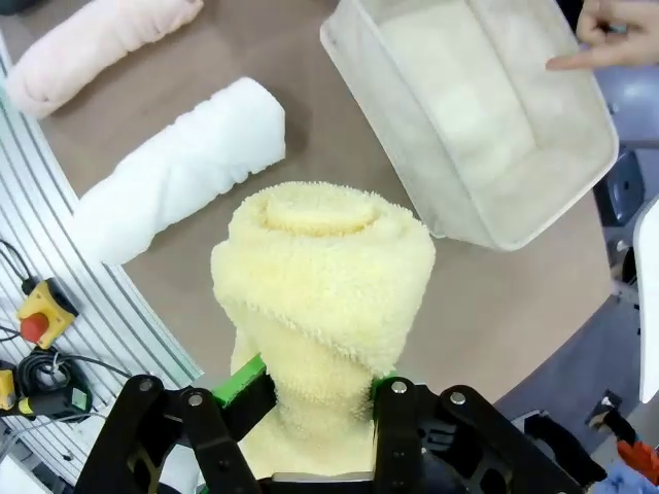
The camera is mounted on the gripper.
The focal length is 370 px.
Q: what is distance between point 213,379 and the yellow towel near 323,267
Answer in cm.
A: 36.6 cm.
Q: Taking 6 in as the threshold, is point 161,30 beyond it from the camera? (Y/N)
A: Y.
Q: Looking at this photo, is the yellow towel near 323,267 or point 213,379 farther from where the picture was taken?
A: Point 213,379.
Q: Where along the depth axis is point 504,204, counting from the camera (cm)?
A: 37.6 cm.
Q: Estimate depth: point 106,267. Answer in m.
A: 0.483 m.
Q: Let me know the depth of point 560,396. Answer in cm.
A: 155.8 cm.
